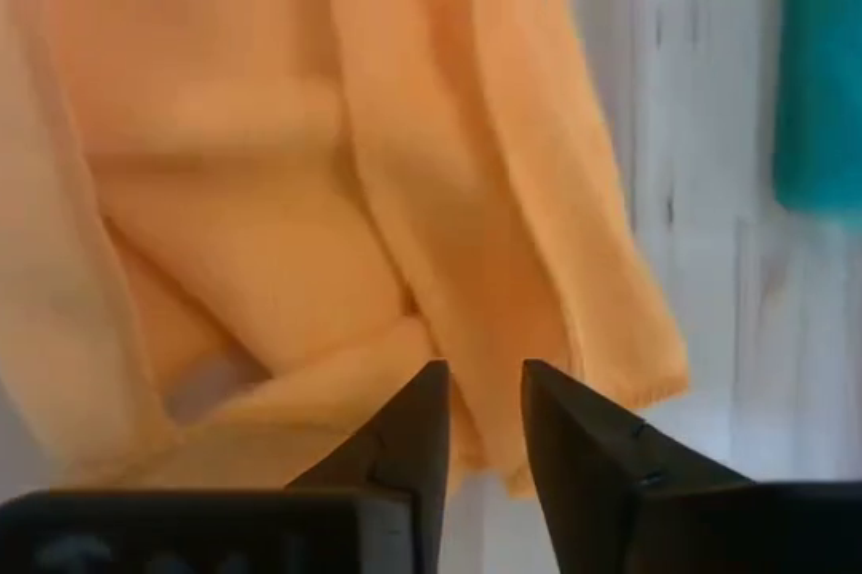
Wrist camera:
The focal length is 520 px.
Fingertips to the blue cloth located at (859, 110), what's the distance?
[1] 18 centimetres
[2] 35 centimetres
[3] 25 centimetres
[3] 25 centimetres
